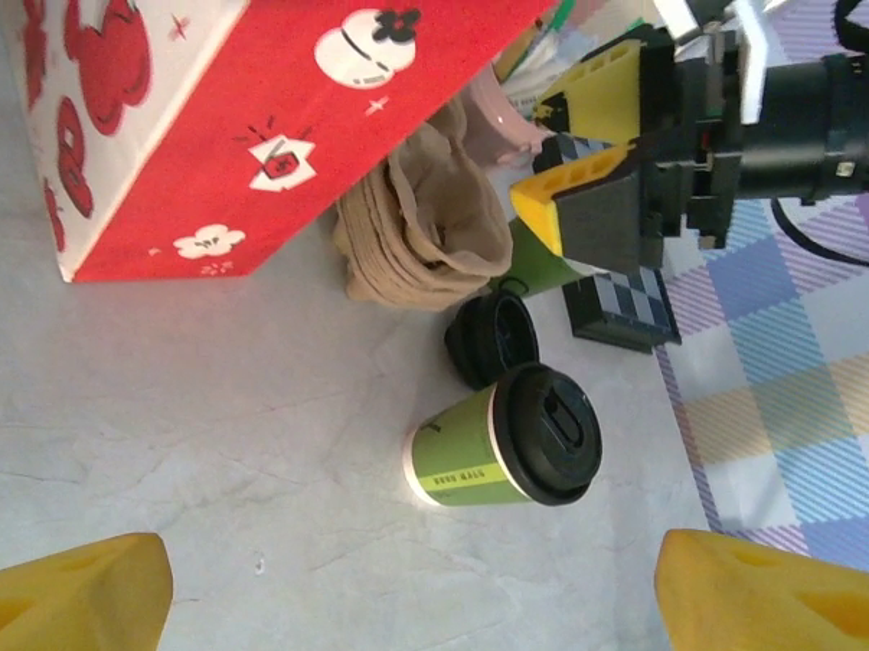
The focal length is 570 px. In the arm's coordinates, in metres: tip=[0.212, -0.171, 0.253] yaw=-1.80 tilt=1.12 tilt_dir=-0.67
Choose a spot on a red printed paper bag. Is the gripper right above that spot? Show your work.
Red printed paper bag: pixel (229, 117)
Going straight down, the gripper lands at: (57, 620)
Error right in the image ≈ -0.019 m (as if seen from straight overhead; perspective puts the point's pixel right of the landing spot)
Error up in the image ≈ 0.163 m
Image right, in the arm's axes = (cos(yaw), sin(yaw)) = (cos(-1.80), sin(-1.80)) = (-0.227, -0.974)
Image up, in the arm's axes = (-sin(yaw), cos(yaw)) = (0.974, -0.227)
Move = error right × image right + error up × image up = -0.019 × (-0.227, -0.974) + 0.163 × (0.974, -0.227) = (0.163, -0.018) m
Target = tip + move = (0.212, -0.171) + (0.163, -0.018) = (0.375, -0.189) m
Length of the move = √(0.163² + (-0.018)²) = 0.164 m
Lined up (within 0.02 m)? 0.164 ≥ 0.02, so no
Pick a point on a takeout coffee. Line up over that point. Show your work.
Takeout coffee: pixel (509, 445)
Going straight down, the gripper lands at: (57, 620)
Error right in the image ≈ 0.183 m
Error up in the image ≈ 0.091 m
Image right, in the arm's axes = (cos(yaw), sin(yaw)) = (cos(-1.80), sin(-1.80)) = (-0.227, -0.974)
Image up, in the arm's axes = (-sin(yaw), cos(yaw)) = (0.974, -0.227)
Move = error right × image right + error up × image up = 0.183 × (-0.227, -0.974) + 0.091 × (0.974, -0.227) = (0.047, -0.199) m
Target = tip + move = (0.212, -0.171) + (0.047, -0.199) = (0.259, -0.370) m
Length of the move = √(0.047² + (-0.199)²) = 0.204 m
Lined up already (within 0.02 m)? 0.204 ≥ 0.02, so no
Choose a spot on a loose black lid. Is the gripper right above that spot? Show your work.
Loose black lid: pixel (490, 339)
Going straight down, the gripper lands at: (57, 620)
Error right in the image ≈ 0.237 m
Error up in the image ≈ 0.201 m
Image right, in the arm's axes = (cos(yaw), sin(yaw)) = (cos(-1.80), sin(-1.80)) = (-0.227, -0.974)
Image up, in the arm's axes = (-sin(yaw), cos(yaw)) = (0.974, -0.227)
Move = error right × image right + error up × image up = 0.237 × (-0.227, -0.974) + 0.201 × (0.974, -0.227) = (0.142, -0.276) m
Target = tip + move = (0.212, -0.171) + (0.142, -0.276) = (0.354, -0.447) m
Length of the move = √(0.142² + (-0.276)²) = 0.310 m
Lined up (within 0.02 m)? 0.310 ≥ 0.02, so no
